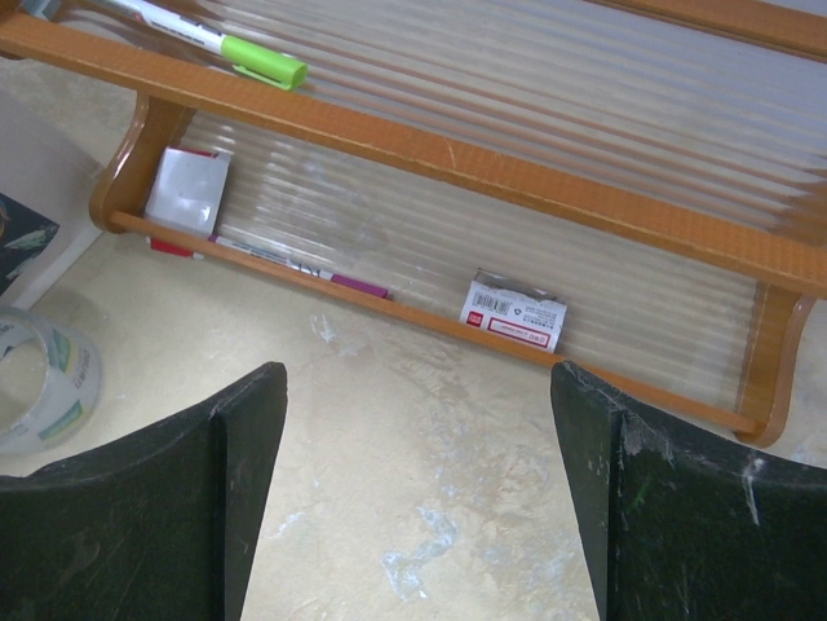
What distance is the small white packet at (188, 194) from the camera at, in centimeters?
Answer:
38.6 centimeters
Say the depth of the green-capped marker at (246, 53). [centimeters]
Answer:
24.0 centimeters
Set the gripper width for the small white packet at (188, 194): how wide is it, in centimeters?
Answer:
5.4 centimeters
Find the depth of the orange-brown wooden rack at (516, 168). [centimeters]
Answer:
23.0 centimeters
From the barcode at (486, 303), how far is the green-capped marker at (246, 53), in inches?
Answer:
8.2 inches
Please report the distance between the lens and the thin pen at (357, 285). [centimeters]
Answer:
37.2 centimeters
